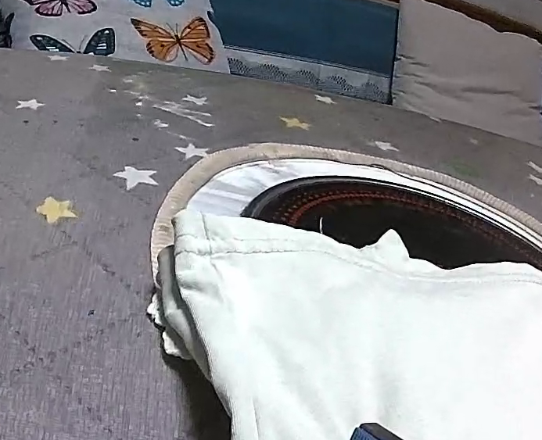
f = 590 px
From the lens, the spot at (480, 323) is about 8.5in away.
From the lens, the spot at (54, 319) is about 7.9in away.
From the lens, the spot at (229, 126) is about 16.9in away.
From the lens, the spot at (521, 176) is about 20.3in away.
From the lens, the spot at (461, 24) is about 70.9in away.
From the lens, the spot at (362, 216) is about 14.0in away.
